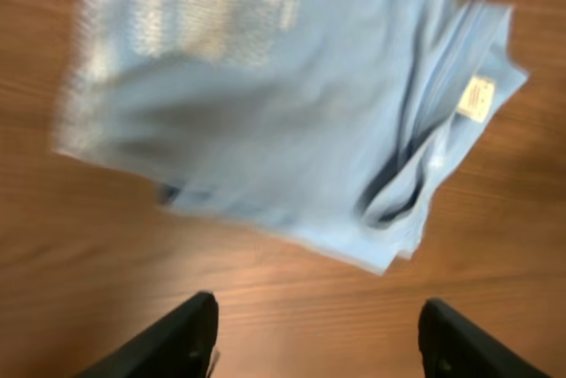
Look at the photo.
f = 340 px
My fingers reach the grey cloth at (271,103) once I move 1.2 in left, 1.0 in up and 6.1 in forward.
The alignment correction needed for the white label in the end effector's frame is 3.9 in right and 1.0 in up.
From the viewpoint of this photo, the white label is 8.5 in away.
